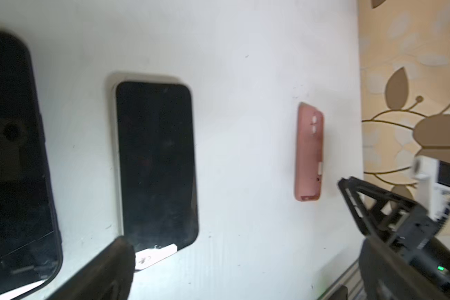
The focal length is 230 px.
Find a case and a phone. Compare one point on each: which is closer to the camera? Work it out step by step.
Case: at (308, 155), depth ~ 41.1 cm
Phone: at (155, 163), depth ~ 20.8 cm
Compare the depths: 20.8 < 41.1
Closer: phone
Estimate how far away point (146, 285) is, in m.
0.201
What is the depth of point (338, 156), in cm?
50.7
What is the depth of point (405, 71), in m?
0.632
